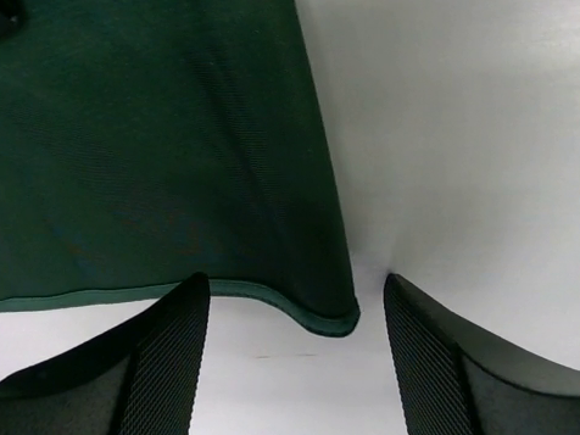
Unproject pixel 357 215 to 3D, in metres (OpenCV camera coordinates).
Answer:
(0.019, -0.001, 0.136)

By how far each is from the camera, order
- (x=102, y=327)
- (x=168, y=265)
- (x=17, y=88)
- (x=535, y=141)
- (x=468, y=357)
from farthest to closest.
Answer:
1. (x=102, y=327)
2. (x=168, y=265)
3. (x=17, y=88)
4. (x=535, y=141)
5. (x=468, y=357)

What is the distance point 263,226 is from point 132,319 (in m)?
0.052

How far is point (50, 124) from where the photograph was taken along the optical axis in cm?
14.1

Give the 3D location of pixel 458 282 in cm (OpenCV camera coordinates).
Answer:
(5.1, 2.0, 14.3)

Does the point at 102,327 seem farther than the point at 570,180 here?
Yes

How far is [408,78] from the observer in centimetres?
10.9

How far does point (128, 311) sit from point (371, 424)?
0.370 feet

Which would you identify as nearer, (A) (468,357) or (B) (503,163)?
(A) (468,357)

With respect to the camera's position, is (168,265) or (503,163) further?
(168,265)

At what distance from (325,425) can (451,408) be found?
0.466 feet

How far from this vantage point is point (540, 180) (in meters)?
0.116

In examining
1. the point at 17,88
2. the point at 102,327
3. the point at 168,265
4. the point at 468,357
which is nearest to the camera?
the point at 468,357

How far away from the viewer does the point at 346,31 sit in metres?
0.106

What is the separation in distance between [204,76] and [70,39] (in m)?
0.035

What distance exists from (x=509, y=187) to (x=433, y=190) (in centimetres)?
1.9

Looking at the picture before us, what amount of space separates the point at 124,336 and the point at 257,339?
0.311 ft

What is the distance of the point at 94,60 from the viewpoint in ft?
0.404

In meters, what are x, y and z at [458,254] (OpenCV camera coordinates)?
(0.049, 0.011, 0.136)

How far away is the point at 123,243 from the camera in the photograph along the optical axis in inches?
6.52

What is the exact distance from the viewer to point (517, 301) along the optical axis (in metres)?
0.142

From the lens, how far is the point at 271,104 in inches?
4.63

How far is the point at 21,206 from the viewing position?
0.167 m
